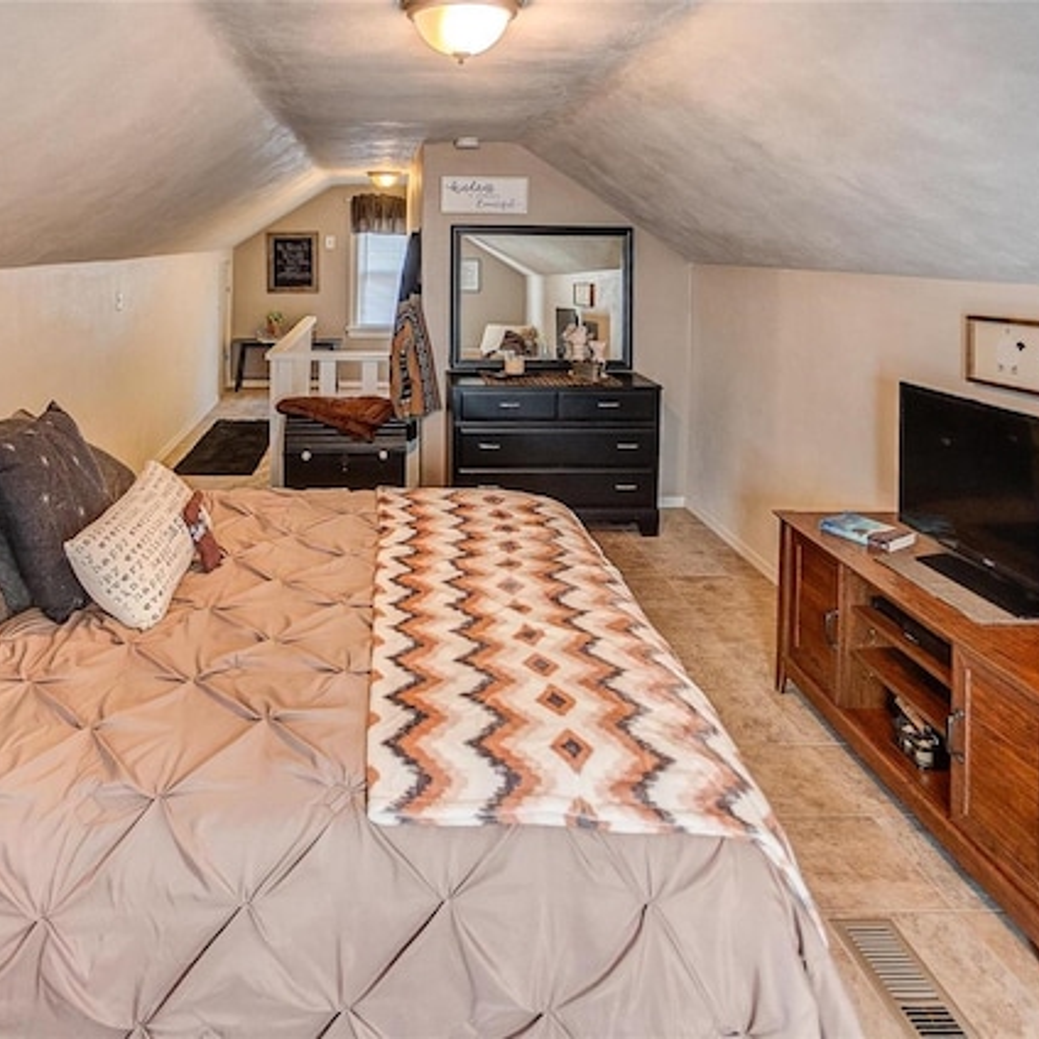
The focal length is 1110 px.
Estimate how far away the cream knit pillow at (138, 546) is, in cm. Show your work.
Endpoints: (85, 592), (191, 489)
Physical size ≈ 31.8 cm
Size in pixels = √((191 - 85)² + (592 - 489)²) = 148 px
Distance from the camera = focal length · physical size / size in pixels = 1110 · 31.8 / 148 = 238.5 cm
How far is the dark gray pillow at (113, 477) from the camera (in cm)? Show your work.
Endpoints: (93, 444), (115, 501)
Physical size ≈ 16.9 cm
Size in pixels = √((115 - 93)² + (501 - 444)²) = 61 px
Distance from the camera = focal length · physical size / size in pixels = 1110 · 16.9 / 61 = 307.5 cm
